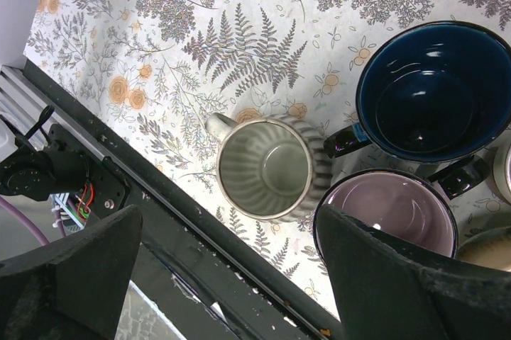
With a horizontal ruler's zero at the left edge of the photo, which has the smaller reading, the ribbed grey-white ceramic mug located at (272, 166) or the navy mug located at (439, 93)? the ribbed grey-white ceramic mug
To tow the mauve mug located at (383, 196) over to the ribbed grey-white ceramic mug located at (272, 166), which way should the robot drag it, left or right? left
